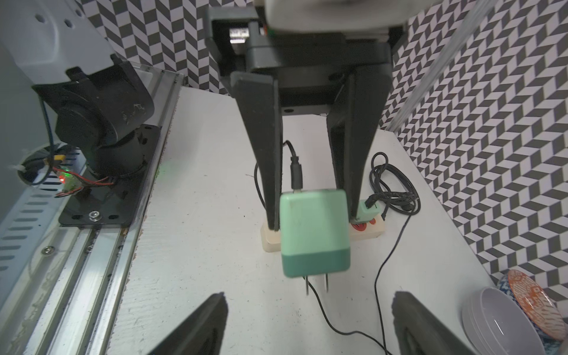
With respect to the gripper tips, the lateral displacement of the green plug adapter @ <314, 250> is 0.6 cm to the right.
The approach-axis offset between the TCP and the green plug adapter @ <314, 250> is 1.7 cm.
